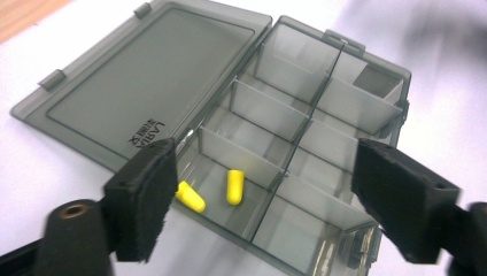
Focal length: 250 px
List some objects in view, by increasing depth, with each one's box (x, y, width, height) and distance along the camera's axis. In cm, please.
1. yellow foam earplug: [176, 181, 30, 32]; 17.7 cm
2. yellow foam earplug: [226, 170, 19, 35]; 18.3 cm
3. gray plastic organizer box: [13, 0, 397, 275]; 21.2 cm

